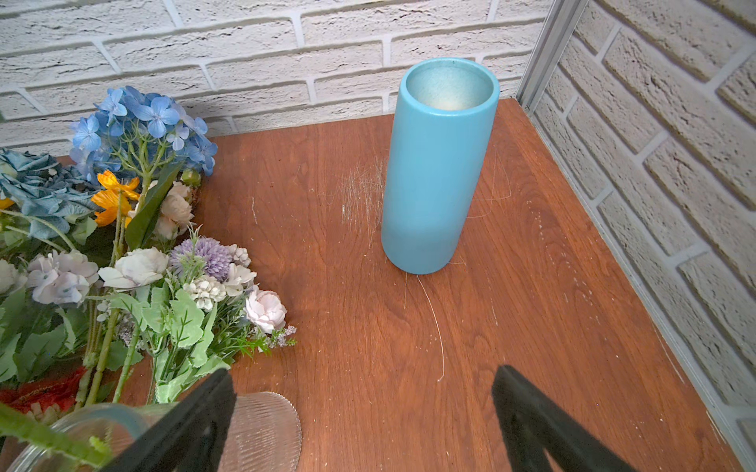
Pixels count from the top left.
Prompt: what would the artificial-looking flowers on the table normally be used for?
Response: They're normally used for decoration, like in a vase arrangement.

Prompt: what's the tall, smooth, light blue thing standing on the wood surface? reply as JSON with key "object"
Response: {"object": "vase"}

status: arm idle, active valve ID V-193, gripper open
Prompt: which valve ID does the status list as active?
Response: The active valve ID is V-193.

Prompt: From this photo, how wide is the blue vase located at <437, 163> (cm)? Leave out the unit.
Response: 7.8

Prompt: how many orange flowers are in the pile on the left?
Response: just one

